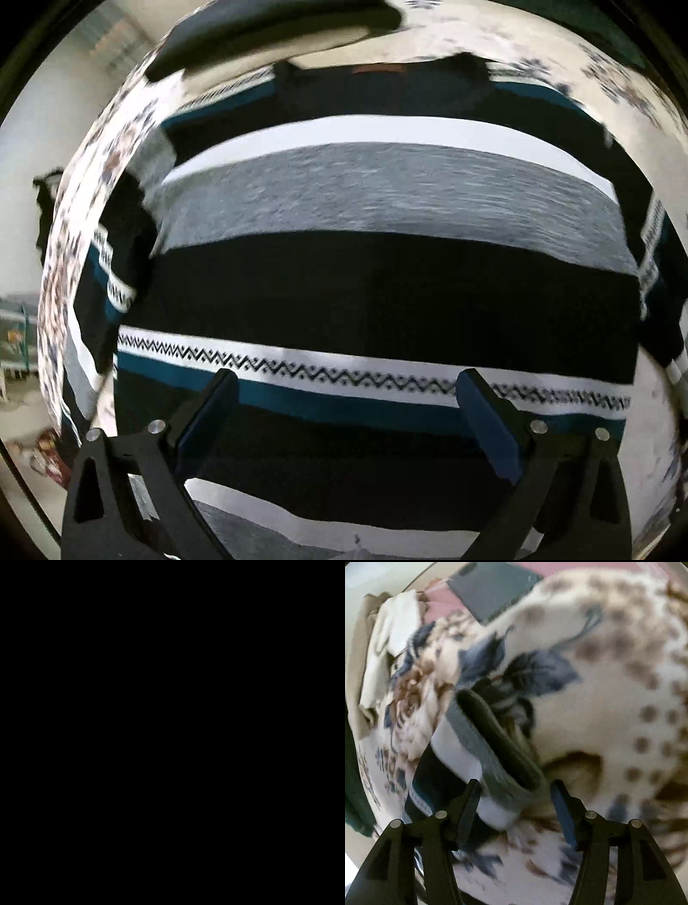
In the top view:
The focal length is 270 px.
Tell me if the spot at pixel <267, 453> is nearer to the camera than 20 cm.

yes

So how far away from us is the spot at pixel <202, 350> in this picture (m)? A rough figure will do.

0.17 m

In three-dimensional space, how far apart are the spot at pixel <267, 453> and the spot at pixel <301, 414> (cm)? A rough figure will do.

4 cm

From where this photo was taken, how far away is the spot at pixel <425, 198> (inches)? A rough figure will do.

6 in

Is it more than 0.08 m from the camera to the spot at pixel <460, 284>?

yes

